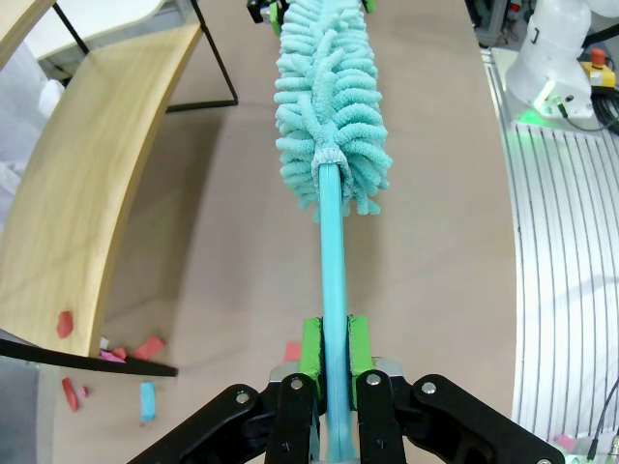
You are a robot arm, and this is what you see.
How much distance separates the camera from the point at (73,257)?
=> 0.266 m
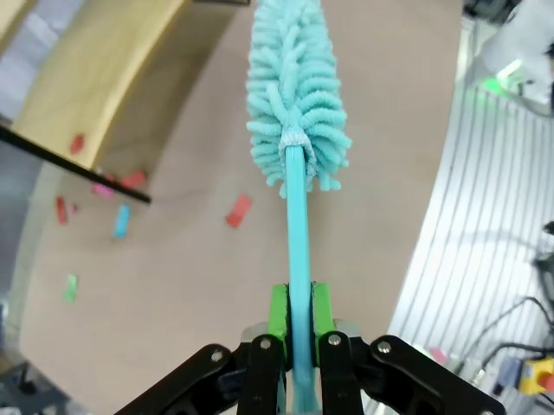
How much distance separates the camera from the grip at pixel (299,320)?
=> 0.129 m
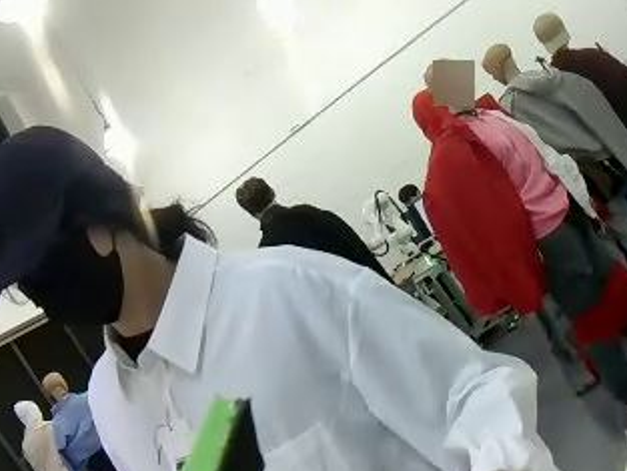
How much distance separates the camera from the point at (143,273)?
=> 0.865 m
